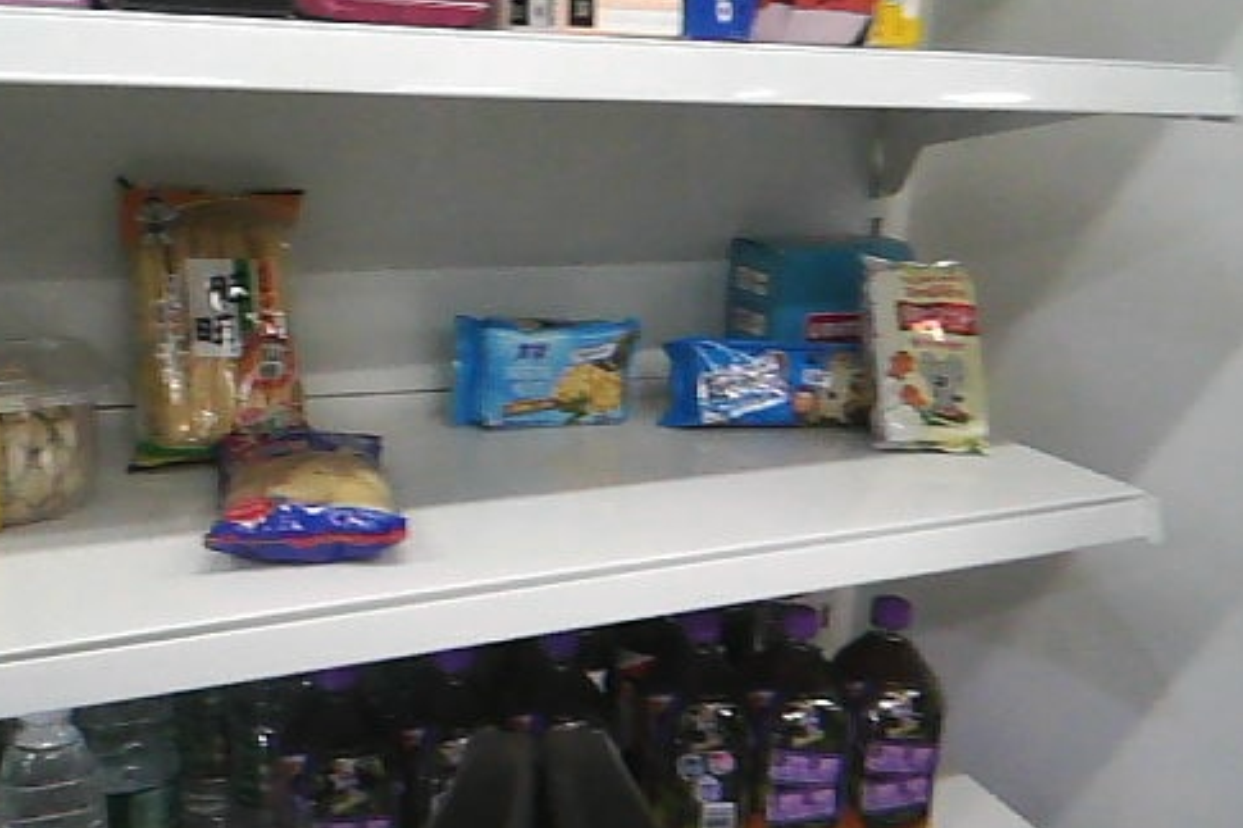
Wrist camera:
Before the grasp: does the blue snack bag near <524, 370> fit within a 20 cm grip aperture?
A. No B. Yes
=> B
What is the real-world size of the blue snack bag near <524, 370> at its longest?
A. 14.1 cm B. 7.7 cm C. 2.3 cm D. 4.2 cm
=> A
